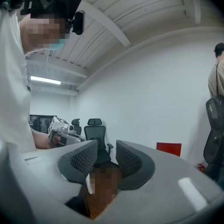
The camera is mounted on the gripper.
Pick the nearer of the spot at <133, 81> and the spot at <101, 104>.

spot at <133, 81>

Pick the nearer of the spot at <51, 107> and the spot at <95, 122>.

spot at <95, 122>

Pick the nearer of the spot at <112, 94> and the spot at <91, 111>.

spot at <112, 94>

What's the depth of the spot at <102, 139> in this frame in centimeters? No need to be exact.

118

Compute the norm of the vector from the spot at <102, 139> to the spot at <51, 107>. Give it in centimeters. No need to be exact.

206

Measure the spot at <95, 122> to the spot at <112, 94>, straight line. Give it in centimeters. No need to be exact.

61

